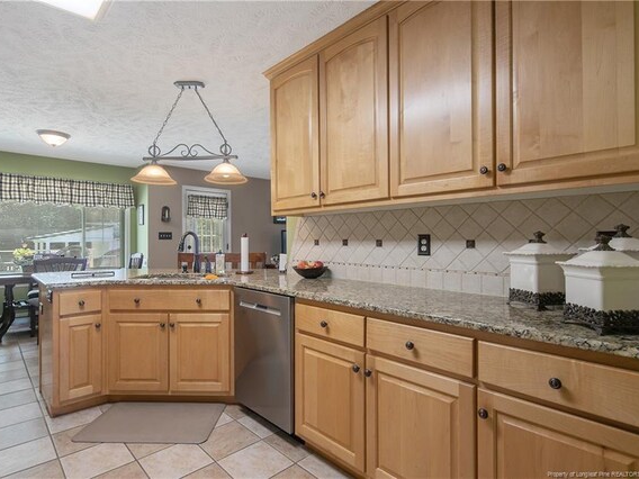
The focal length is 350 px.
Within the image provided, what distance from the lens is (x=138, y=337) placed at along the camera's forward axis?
2326 millimetres

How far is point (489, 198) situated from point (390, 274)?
29.4 inches

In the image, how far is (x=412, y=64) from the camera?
5.56 ft

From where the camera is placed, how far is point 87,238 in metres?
5.72

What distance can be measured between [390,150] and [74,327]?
2242 millimetres

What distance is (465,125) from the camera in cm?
151

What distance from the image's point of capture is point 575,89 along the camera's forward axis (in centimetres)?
124

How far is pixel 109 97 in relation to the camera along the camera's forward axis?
2.98 m

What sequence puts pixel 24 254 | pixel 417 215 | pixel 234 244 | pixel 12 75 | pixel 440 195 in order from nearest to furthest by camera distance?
pixel 440 195, pixel 417 215, pixel 12 75, pixel 24 254, pixel 234 244

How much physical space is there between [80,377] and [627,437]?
2.73 m

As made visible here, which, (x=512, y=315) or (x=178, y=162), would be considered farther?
(x=178, y=162)

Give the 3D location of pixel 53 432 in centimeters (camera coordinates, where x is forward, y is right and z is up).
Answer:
(202, -157, -114)

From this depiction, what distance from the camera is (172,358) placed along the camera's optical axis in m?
2.31

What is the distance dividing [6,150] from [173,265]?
282cm

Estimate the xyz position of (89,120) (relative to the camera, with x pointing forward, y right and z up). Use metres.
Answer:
(3.58, -2.41, 1.24)

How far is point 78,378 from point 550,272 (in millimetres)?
2727

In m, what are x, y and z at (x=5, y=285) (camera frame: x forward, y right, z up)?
(3.87, -3.58, -0.52)

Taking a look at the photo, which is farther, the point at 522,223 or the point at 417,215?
the point at 417,215

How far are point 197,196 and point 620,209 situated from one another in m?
6.00

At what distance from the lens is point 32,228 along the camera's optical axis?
5201 millimetres

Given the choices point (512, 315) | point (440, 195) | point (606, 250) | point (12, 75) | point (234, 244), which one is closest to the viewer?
point (606, 250)

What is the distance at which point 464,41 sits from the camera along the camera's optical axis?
1.51m

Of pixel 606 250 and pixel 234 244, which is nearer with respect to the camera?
pixel 606 250
